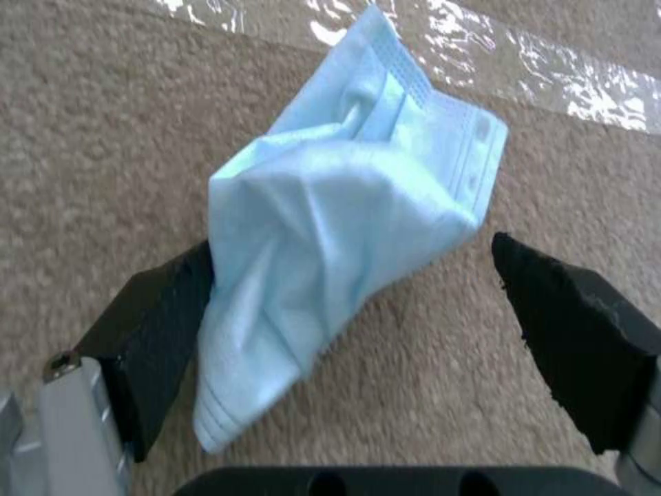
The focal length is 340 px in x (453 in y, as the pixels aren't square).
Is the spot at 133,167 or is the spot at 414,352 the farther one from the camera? the spot at 414,352
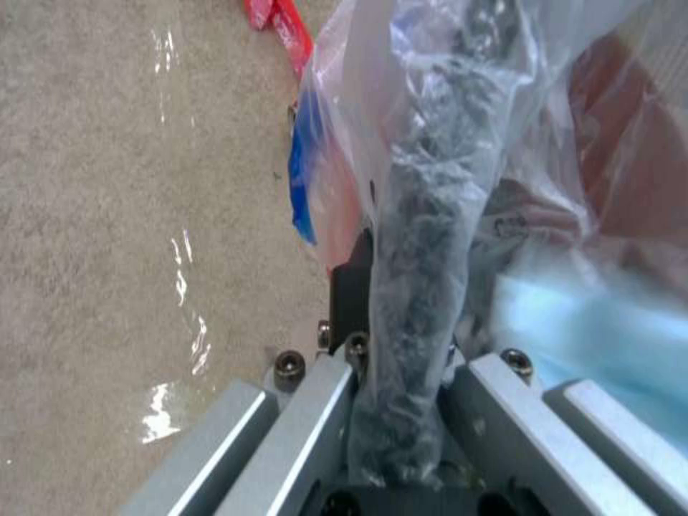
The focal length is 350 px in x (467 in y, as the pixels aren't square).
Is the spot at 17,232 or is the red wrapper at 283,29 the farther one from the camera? the red wrapper at 283,29
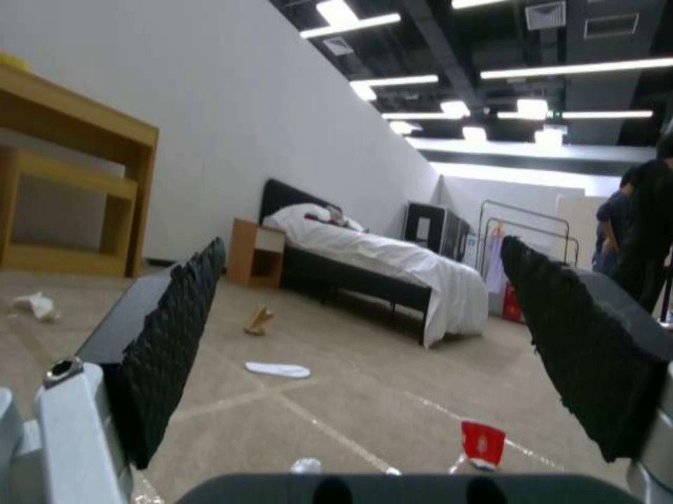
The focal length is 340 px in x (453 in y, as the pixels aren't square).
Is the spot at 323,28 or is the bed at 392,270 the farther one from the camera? the spot at 323,28
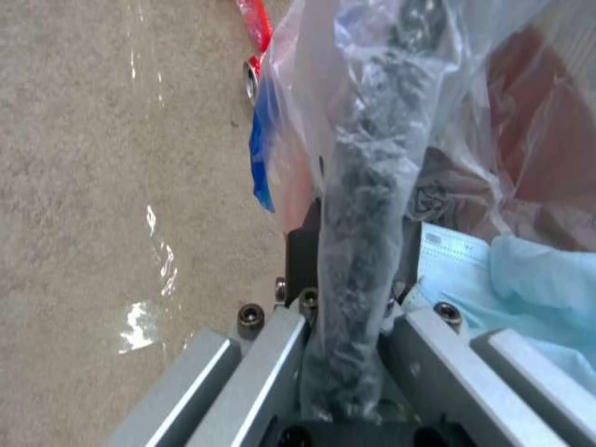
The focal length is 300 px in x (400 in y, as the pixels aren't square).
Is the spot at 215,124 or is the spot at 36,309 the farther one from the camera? the spot at 215,124
